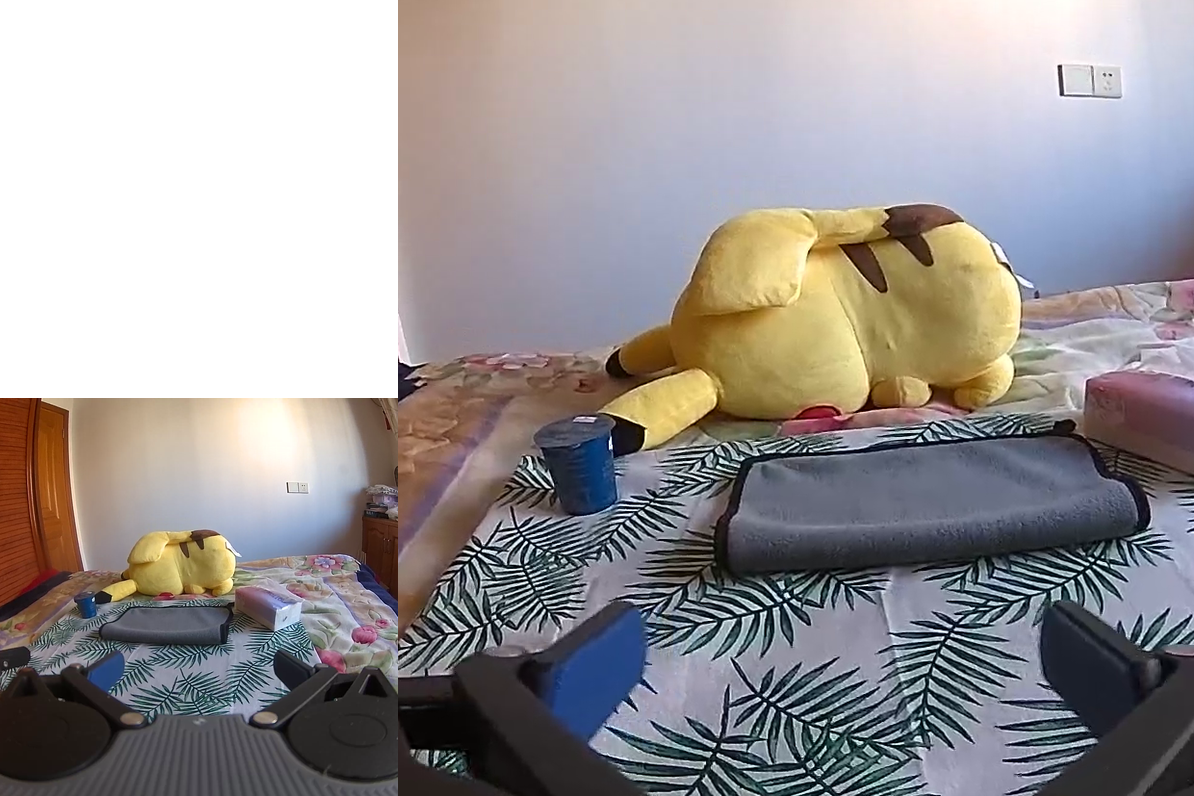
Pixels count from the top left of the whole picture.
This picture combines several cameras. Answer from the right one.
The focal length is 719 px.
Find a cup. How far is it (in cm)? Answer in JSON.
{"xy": [577, 463], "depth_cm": 53.6}
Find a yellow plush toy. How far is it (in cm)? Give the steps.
Pixel: (852, 319)
Opposite edges: (796, 208), (821, 406)
Span in the image = sqrt((821 - 796)^2 + (406 - 208)^2) = 200 px
Physical span ≈ 21.7 cm
Depth = focal length * physical span / span in the image = 719 * 21.7 / 200 = 78.0 cm
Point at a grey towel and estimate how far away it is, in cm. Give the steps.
Pixel: (928, 502)
Opposite edges: (718, 524), (1139, 485)
Span in the image = sqrt((1139 - 718)^2 + (524 - 485)^2) = 423 px
Physical span ≈ 28.9 cm
Depth = focal length * physical span / span in the image = 719 * 28.9 / 423 = 49.1 cm
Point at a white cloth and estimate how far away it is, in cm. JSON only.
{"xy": [938, 665], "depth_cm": 37.1}
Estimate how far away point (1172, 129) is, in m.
1.630
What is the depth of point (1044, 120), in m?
1.623
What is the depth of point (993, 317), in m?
0.753
